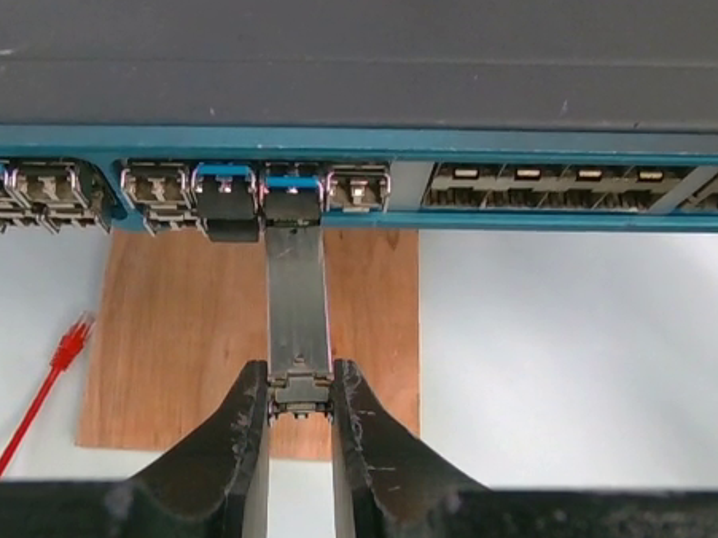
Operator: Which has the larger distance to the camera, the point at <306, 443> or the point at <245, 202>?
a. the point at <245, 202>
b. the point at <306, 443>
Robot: b.
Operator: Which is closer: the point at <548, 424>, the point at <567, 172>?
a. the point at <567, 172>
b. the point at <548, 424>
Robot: a.
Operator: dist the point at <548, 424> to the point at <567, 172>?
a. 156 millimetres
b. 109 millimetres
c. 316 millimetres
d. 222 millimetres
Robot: c.
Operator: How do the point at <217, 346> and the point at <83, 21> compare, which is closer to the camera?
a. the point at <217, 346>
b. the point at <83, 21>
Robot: b.
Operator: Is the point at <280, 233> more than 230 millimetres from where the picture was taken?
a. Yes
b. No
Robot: b.
